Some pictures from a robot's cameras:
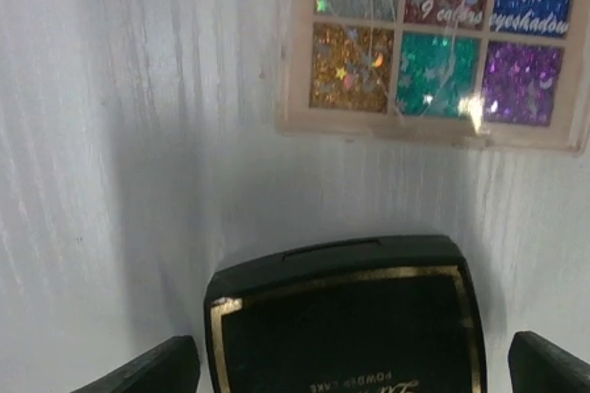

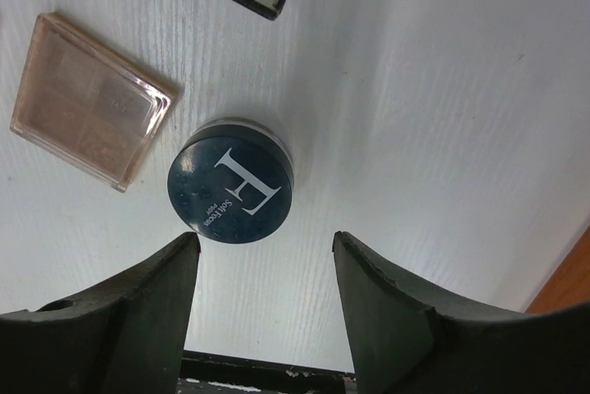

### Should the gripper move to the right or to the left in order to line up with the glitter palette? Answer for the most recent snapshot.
left

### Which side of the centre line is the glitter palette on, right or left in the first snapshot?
right

